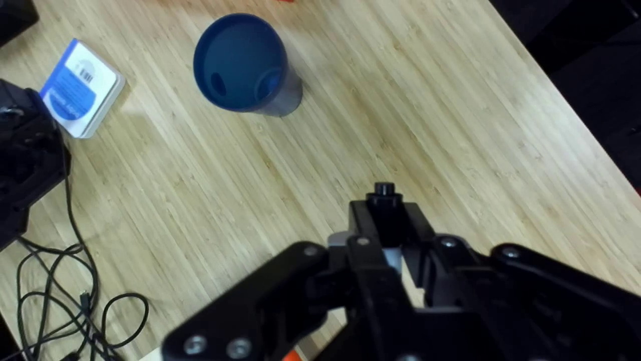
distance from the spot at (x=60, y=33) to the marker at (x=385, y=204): 53.7 cm
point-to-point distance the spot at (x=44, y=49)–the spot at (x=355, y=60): 41.9 cm
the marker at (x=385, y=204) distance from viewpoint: 16.4 cm
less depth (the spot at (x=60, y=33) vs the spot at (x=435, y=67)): the spot at (x=435, y=67)
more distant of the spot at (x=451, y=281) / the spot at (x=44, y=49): the spot at (x=44, y=49)
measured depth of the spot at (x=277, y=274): 10.8 cm
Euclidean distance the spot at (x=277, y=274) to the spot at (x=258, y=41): 29.1 cm
